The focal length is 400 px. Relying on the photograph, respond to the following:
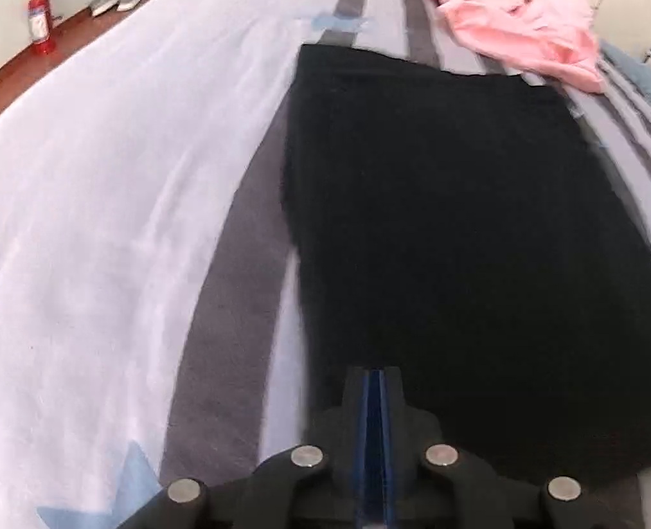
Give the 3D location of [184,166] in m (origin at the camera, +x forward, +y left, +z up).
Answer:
(0.243, 0.093, 0.064)

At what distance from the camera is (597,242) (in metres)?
0.227

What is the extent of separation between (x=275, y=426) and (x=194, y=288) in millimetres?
78

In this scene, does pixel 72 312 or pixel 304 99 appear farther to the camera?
pixel 304 99

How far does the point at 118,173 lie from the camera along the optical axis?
23.3 centimetres

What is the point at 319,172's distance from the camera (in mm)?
236

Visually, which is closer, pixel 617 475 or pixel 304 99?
pixel 617 475

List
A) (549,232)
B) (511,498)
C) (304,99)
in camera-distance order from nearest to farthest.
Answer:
(511,498) → (549,232) → (304,99)

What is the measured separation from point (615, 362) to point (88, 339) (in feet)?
0.854

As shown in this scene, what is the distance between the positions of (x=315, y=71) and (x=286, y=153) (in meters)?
0.106

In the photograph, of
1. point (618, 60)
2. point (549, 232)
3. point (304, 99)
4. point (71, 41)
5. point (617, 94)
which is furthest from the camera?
point (71, 41)

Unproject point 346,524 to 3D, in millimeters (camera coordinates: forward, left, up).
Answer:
(60, -3, -47)

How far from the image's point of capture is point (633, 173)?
33.9 centimetres

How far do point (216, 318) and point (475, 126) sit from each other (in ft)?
0.790

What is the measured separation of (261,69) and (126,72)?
13.7 centimetres

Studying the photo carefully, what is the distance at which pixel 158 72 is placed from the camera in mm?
320

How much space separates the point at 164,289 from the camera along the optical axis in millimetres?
187

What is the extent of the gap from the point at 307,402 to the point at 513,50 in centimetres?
52.6

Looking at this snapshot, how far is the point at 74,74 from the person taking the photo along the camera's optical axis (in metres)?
0.316

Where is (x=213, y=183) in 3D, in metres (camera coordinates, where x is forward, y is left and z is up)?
(0.235, 0.070, 0.050)

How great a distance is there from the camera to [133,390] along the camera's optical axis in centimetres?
15.4

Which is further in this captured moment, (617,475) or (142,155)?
(142,155)

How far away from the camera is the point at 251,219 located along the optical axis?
0.725 ft
